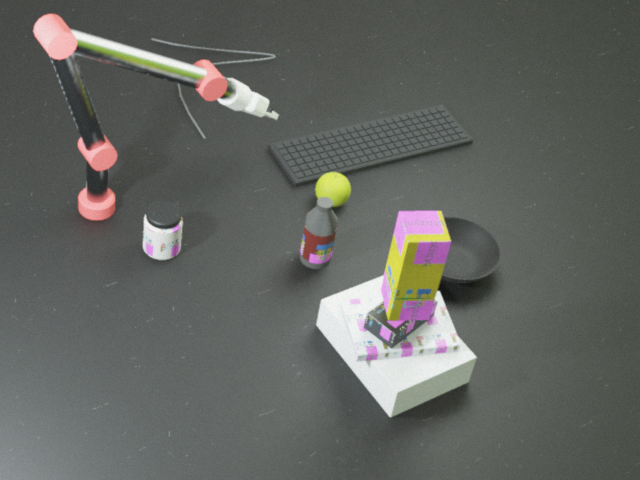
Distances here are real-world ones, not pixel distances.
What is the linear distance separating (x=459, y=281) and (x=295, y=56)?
2.561ft

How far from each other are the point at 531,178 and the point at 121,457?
112.1 cm

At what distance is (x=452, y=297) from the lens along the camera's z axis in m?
2.444

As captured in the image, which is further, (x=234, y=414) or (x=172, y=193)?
(x=172, y=193)

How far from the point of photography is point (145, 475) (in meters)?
2.064

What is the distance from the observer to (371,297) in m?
2.294

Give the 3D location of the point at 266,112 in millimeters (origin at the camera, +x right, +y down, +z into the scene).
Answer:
(-106, -254, 2541)

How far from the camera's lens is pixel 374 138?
2729 mm

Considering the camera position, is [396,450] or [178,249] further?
[178,249]

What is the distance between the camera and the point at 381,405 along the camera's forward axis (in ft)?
7.312

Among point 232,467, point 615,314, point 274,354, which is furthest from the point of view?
point 615,314

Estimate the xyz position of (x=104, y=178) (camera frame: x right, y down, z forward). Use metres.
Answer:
(-0.408, -0.116, 2.415)

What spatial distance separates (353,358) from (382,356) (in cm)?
7.3

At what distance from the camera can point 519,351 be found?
236.6 cm

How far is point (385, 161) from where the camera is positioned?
268.7cm

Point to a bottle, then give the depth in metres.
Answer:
[319, 235], 2.388 metres

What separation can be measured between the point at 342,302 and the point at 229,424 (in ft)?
0.990

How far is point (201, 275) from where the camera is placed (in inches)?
94.43
